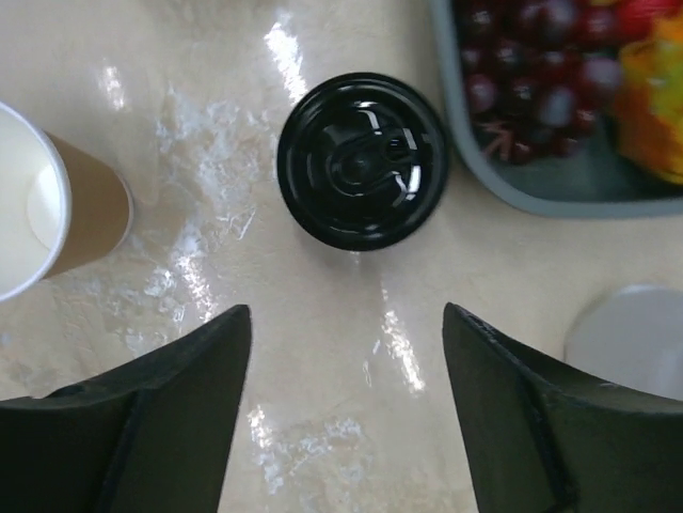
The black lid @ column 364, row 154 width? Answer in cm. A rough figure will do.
9 centimetres.

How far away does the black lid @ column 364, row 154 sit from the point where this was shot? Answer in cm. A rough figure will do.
24 centimetres.

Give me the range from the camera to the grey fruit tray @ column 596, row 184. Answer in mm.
271 millimetres.

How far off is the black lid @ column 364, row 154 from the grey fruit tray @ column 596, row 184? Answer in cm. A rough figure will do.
16 centimetres.

